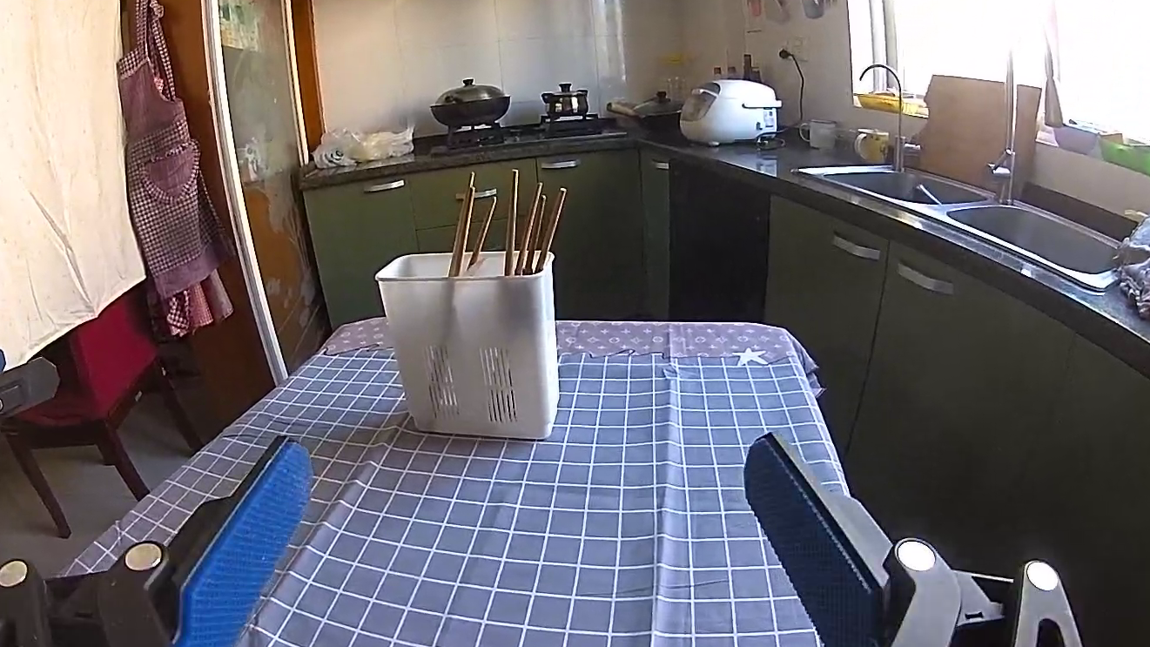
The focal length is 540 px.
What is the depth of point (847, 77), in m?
1.411
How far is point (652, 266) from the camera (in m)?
2.057
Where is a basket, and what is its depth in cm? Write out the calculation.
Location: (474, 340)
Edges: (394, 348), (556, 344)
Size in the image = √((556 − 394)² + (348 − 344)²) = 162 px
Physical size ≈ 14.2 cm
Distance = focal length × physical size / size in the image = 540 × 14.2 / 162 = 47.3 cm
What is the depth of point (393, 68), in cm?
222.5
